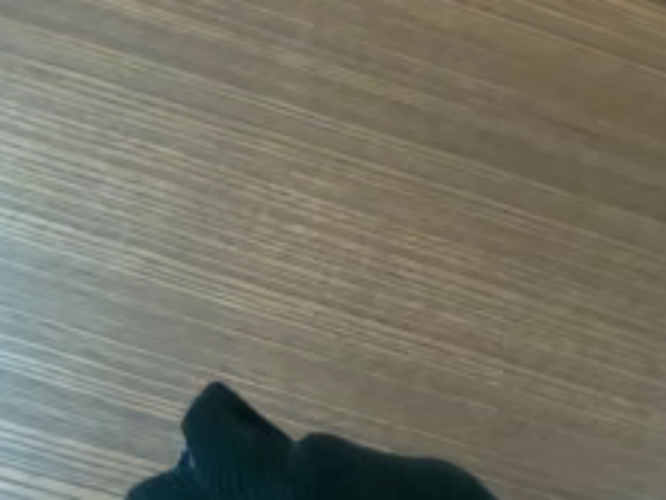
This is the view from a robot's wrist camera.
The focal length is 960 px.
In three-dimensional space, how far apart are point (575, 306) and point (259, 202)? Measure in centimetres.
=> 12.4cm
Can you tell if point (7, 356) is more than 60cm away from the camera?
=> No.
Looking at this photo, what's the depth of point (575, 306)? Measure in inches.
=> Roughly 14.3in.
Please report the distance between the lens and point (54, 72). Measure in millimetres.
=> I'd estimate 357mm.
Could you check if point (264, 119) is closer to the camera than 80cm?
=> Yes.
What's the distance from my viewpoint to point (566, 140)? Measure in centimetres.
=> Around 38.3cm.
